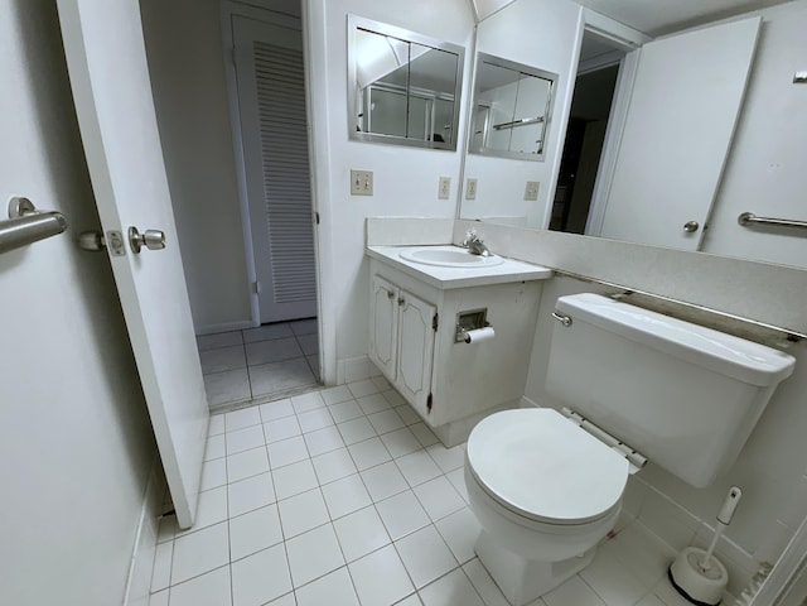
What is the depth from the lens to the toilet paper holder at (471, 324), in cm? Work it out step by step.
Edge pixels: (455, 329), (493, 329)
Physical size parallel to the image plane ≈ 14.8 cm
Size in pixels = 493 - 455 = 38 px
Focal length ≈ 340 px
Distance = focal length × physical size / size in pixels = 340 × 14.8 / 38 = 132.4 cm
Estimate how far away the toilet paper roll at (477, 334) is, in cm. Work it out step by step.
Edge pixels: (463, 339), (495, 332)
Physical size parallel to the image plane ≈ 11.6 cm
Size in pixels = √((495 - 463)² + (339 - 332)²) = 33 px
Distance = focal length × physical size / size in pixels = 340 × 11.6 / 33 = 119.5 cm
